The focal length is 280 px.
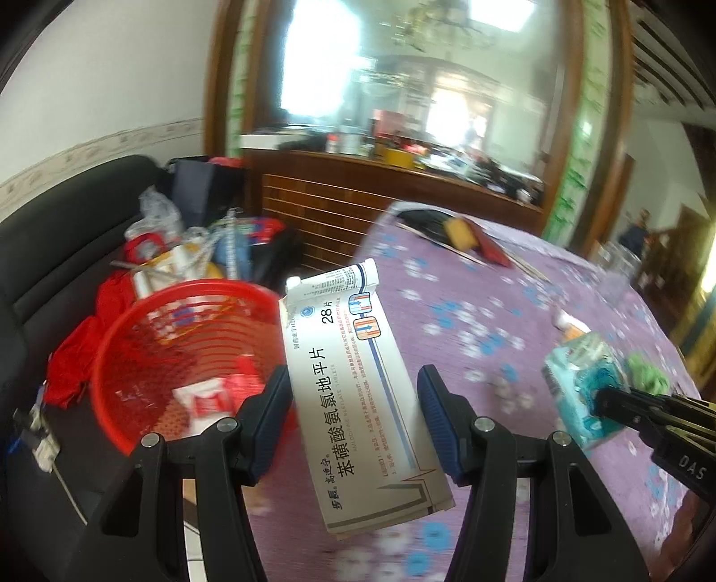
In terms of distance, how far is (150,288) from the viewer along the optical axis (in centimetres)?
61.8

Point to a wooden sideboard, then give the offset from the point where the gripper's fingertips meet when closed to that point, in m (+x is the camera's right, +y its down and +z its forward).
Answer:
(358,197), offset (0.008, -0.395, 0.797)

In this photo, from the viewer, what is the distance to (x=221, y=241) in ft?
2.82

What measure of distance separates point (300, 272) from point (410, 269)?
774 mm

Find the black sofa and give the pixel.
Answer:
[58,250]

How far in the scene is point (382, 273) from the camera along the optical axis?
1.314ft

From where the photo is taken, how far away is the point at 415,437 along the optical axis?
3.72 inches

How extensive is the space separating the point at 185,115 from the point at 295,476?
1.62m

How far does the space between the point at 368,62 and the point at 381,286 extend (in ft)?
3.46

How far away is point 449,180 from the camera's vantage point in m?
0.81

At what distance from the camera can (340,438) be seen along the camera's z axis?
9.7 centimetres

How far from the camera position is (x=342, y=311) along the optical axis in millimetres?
131

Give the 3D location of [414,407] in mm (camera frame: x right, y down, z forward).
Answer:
(24, 43, 103)

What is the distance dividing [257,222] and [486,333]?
0.93 m

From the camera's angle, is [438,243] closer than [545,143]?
Yes

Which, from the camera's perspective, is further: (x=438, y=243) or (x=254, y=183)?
(x=254, y=183)

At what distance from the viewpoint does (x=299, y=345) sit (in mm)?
121

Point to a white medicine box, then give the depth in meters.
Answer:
(358, 384), 0.111 meters

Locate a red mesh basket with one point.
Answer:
(178, 358)

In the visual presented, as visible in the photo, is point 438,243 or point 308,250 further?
point 308,250

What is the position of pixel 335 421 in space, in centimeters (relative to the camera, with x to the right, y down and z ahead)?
(-0.8, 4.8, 10.1)
